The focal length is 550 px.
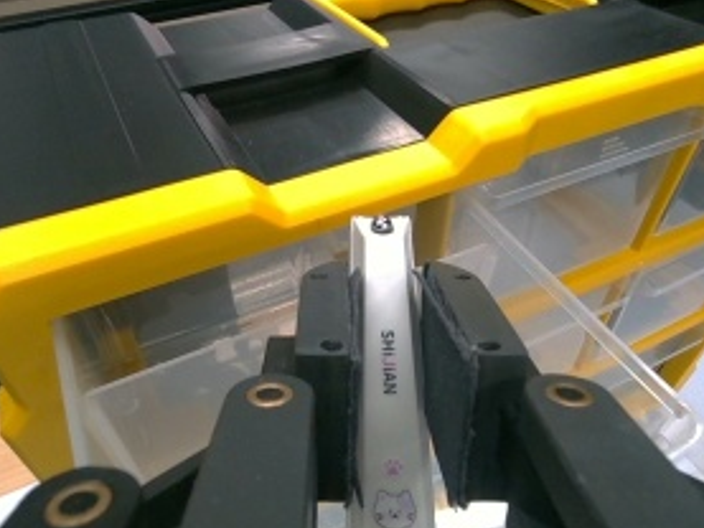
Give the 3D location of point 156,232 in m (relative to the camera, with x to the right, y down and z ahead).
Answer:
(-0.045, -0.007, 0.124)

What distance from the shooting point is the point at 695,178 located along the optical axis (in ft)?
0.885

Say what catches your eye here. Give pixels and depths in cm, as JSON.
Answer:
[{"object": "slim silver nail clipper", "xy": [387, 354], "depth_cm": 8.7}]

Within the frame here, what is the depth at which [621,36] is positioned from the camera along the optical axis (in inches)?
8.14

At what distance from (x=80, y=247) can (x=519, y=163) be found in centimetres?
12.5

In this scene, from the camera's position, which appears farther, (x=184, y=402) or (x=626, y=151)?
(x=626, y=151)

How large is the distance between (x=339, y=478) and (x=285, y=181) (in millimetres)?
91

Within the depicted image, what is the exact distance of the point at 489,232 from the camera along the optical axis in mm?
160

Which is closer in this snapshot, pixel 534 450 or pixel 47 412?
pixel 534 450

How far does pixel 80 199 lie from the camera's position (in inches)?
5.15

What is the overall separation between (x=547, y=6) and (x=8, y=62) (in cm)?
22.8

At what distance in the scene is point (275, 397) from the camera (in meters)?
0.072

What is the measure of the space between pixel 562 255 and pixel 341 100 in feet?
0.401

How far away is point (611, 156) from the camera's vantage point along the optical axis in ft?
0.632

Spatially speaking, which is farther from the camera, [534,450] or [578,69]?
[578,69]

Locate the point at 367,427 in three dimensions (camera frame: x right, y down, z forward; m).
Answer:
(0.002, 0.024, 0.081)

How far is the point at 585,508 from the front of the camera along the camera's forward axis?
55mm

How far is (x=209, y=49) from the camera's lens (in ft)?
0.677
